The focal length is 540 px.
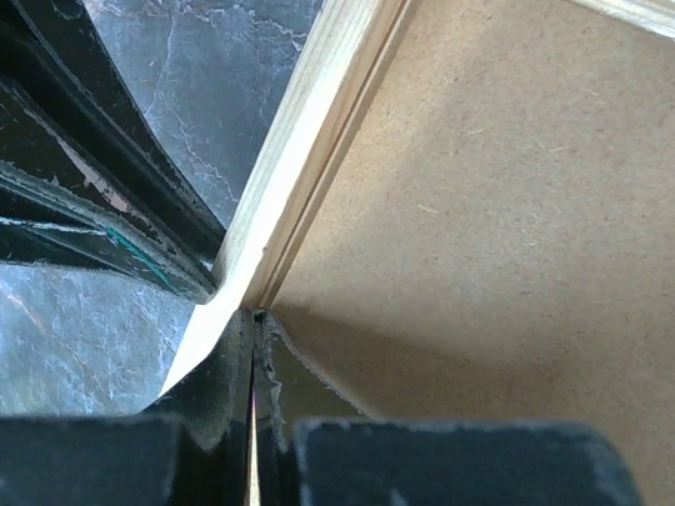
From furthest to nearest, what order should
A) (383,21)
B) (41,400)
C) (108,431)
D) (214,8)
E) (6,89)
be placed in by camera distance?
1. (41,400)
2. (214,8)
3. (383,21)
4. (6,89)
5. (108,431)

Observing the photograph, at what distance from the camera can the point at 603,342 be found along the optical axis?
102mm

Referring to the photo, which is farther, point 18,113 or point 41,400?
point 41,400

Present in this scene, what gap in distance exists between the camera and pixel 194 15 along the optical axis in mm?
176

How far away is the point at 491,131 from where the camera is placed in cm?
11.1

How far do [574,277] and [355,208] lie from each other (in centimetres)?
4.9

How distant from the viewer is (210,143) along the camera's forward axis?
0.176 meters

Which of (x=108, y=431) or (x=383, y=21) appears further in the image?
(x=383, y=21)

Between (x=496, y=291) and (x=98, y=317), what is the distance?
18.9 centimetres

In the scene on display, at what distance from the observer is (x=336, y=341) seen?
0.455 ft

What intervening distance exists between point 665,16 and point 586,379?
0.061 m

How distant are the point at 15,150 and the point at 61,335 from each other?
19.6 centimetres

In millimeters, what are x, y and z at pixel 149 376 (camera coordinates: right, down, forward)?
(-77, 51, 213)

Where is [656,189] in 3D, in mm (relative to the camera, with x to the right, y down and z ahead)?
(51, -10, 96)

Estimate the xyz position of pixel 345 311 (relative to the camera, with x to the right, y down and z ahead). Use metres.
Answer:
(0.002, 0.015, 0.136)

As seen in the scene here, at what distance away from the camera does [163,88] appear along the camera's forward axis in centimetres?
19.0

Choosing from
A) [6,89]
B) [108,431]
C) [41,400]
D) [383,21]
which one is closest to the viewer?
[108,431]

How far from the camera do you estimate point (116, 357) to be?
228mm

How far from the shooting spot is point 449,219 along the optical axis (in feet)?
0.385

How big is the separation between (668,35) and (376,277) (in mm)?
69

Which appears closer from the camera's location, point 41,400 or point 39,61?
point 39,61

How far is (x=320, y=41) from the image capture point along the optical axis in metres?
0.120

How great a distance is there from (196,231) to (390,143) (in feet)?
0.178
